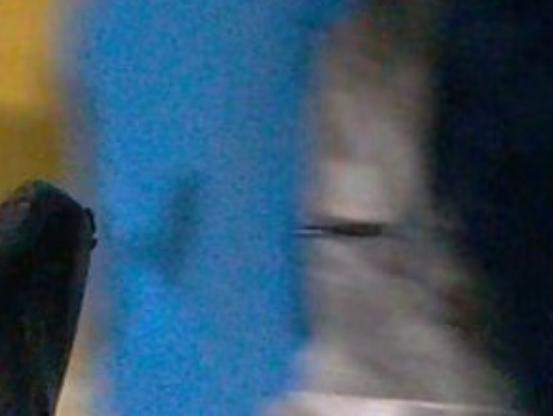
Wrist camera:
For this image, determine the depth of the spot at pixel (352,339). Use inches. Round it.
about 37 inches
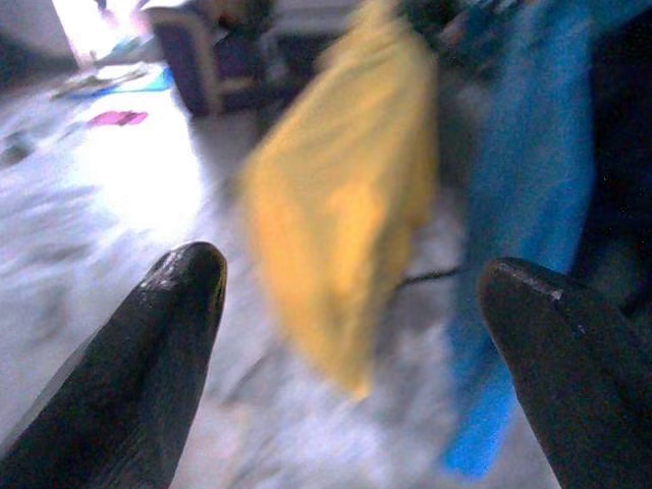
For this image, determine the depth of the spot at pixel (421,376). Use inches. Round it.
about 35 inches
